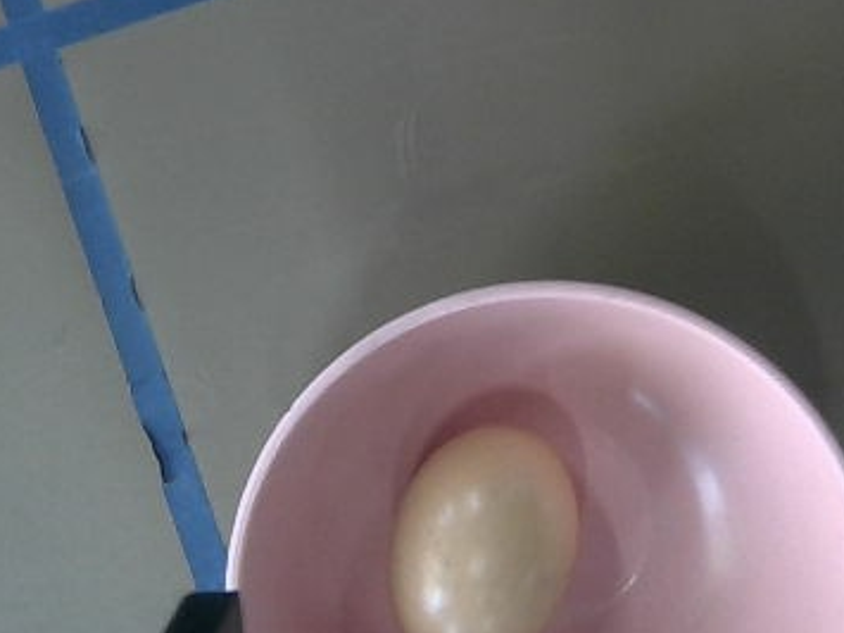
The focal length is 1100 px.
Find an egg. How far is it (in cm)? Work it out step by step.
Position in the image: (488, 515)
Opposite edges: (393, 540), (575, 560)
Apparent size = √((575 - 393)² + (560 - 540)²) = 183 px
Real size ≈ 4.3 cm
Distance from the camera = focal length · real size / apparent size = 1100 · 4.3 / 183 = 25.8 cm
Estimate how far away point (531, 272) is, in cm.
27.8
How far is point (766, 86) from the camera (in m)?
0.275
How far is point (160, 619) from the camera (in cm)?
28.5
